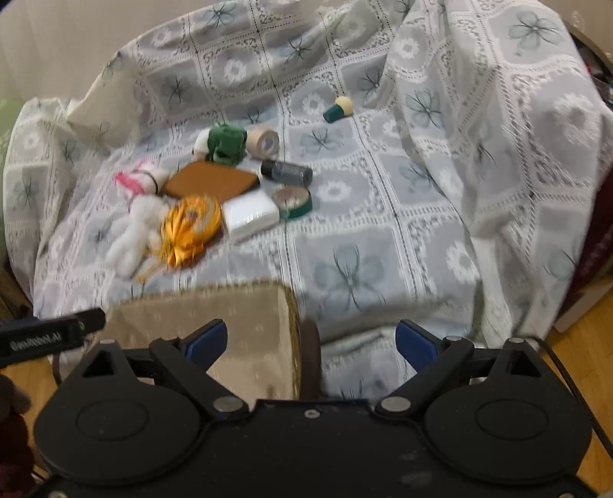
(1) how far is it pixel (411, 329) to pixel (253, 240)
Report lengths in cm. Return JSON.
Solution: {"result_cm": 22.5}
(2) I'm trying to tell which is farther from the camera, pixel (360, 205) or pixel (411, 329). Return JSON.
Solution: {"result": "pixel (360, 205)"}
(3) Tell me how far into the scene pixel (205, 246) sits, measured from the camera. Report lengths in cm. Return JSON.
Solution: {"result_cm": 30.9}
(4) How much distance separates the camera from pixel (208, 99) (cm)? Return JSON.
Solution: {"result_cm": 46.9}
